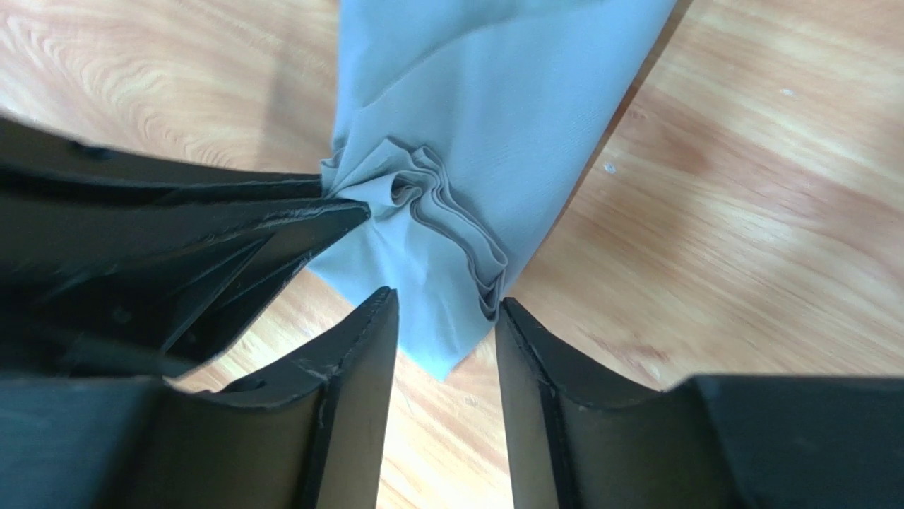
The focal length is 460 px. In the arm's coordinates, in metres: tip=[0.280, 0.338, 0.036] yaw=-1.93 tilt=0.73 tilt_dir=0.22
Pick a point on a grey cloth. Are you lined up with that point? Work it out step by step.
Grey cloth: pixel (484, 83)
Where the gripper would land if lowered vertically: (457, 295)
Offset right in the image ≈ 0.008 m
Offset up in the image ≈ 0.069 m
Image right, in the arm's axes = (cos(yaw), sin(yaw)) = (cos(-1.93), sin(-1.93)) = (-0.352, -0.936)
Image up, in the arm's axes = (-sin(yaw), cos(yaw)) = (0.936, -0.352)
Move = offset right × image right + offset up × image up = 0.008 × (-0.352, -0.936) + 0.069 × (0.936, -0.352) = (0.062, -0.032) m
Target = tip + move = (0.280, 0.338) + (0.062, -0.032) = (0.342, 0.306) m
Length of the move = √(0.062² + (-0.032)²) = 0.070 m
Lined up (within 0.02 m)? 0.070 ≥ 0.02, so no
